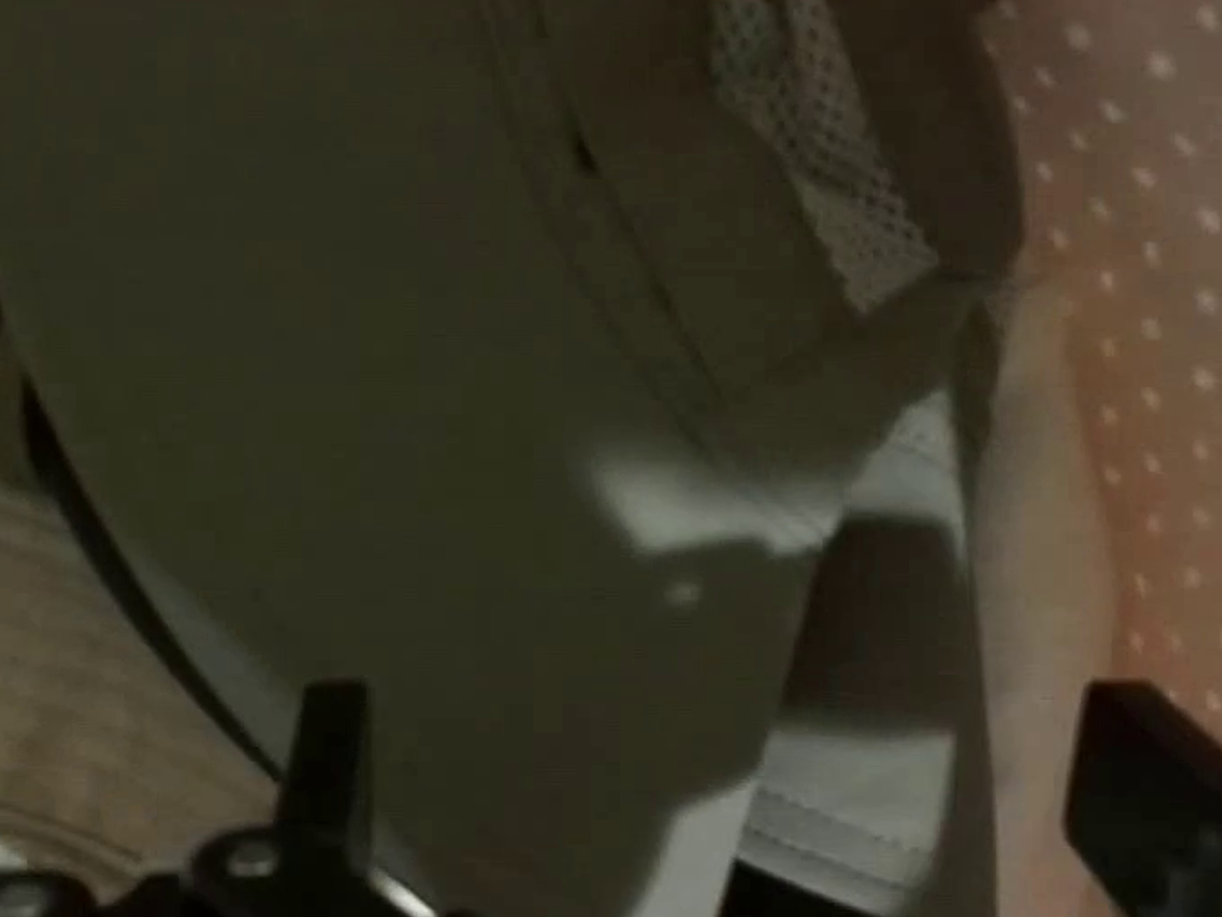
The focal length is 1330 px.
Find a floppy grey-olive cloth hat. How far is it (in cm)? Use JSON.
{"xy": [496, 243], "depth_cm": 20.9}
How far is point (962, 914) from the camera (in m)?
0.215
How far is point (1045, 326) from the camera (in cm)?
27.6
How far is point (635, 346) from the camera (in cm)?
21.2
